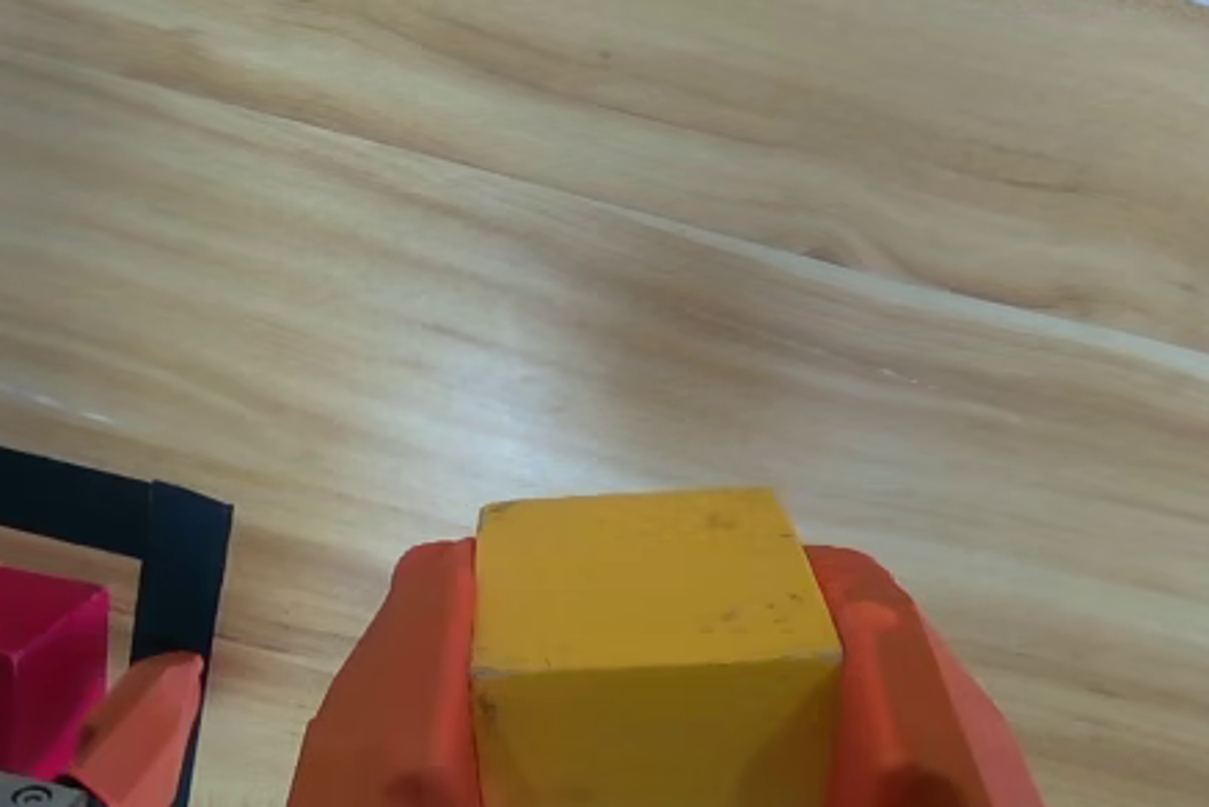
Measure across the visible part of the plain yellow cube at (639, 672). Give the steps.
Physical size ≈ 3.9 cm
Edge pixels: (472, 682), (838, 661)
Apparent size = √((838 − 472)² + (682 − 661)²) = 367 px
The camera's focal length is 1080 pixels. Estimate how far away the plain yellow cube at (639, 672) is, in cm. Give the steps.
Depth = focal length × physical size ÷ apparent size = 1080 × 3.9 ÷ 367 = 11.5 cm
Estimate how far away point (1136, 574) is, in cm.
24.7
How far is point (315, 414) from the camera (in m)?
0.246
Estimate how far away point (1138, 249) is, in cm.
22.5
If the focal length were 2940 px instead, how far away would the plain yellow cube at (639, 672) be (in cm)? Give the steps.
Depth = focal length × physical size ÷ apparent size = 2940 × 3.9 ÷ 367 = 31.2 cm
